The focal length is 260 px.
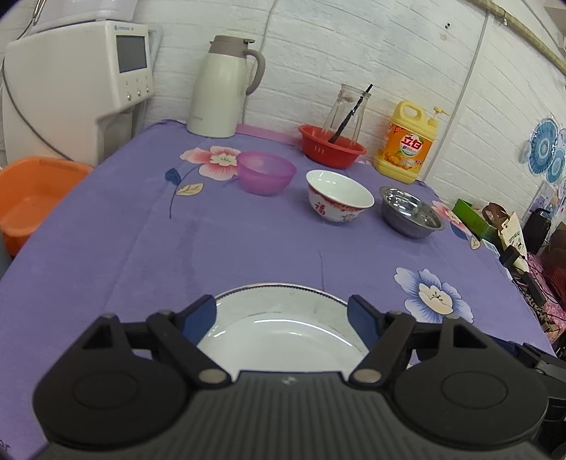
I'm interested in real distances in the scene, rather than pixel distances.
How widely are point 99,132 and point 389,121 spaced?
81.5 centimetres

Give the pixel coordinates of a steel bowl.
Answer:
[410, 210]

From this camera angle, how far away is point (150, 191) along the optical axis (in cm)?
33.4

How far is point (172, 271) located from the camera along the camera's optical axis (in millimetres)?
243

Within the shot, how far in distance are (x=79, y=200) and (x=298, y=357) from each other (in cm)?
33.4

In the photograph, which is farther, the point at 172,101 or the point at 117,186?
the point at 172,101

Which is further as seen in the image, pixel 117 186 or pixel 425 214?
pixel 425 214

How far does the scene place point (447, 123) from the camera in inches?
29.46

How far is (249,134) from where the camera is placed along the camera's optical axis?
67.6 centimetres

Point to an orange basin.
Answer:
[32,197]

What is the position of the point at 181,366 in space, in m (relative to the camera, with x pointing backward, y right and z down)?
(-0.062, -0.031, 0.036)

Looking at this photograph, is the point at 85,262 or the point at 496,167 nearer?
the point at 85,262

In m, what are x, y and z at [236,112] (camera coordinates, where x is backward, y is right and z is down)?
(-0.592, -0.137, -0.304)

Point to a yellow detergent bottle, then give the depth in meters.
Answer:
(405, 141), 0.670 meters

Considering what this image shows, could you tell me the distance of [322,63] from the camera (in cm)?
62.4

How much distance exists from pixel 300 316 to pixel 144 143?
1.567ft

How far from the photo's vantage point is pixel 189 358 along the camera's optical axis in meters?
0.065

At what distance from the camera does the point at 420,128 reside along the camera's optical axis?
0.648 meters

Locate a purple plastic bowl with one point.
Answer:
(265, 172)

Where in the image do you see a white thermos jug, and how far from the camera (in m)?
(222, 86), 0.522 m

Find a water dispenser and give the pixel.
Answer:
(78,81)

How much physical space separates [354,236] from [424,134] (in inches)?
18.98

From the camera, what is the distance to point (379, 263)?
36.0cm
